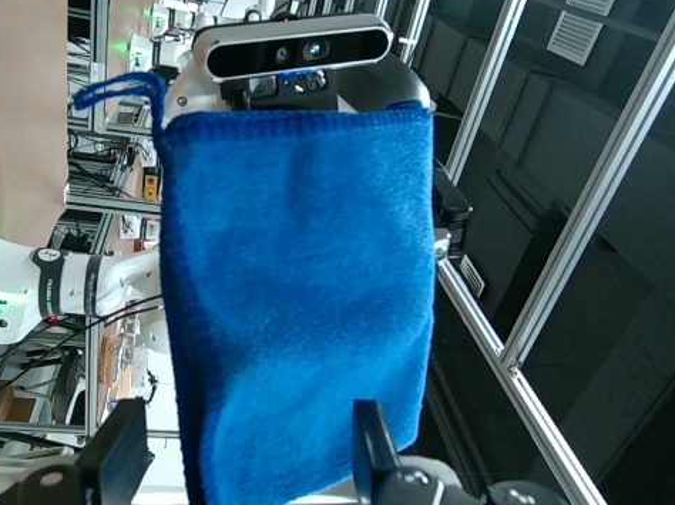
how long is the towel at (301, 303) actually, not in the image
About 5.0 inches.

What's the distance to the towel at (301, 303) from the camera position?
About 6.7 inches.

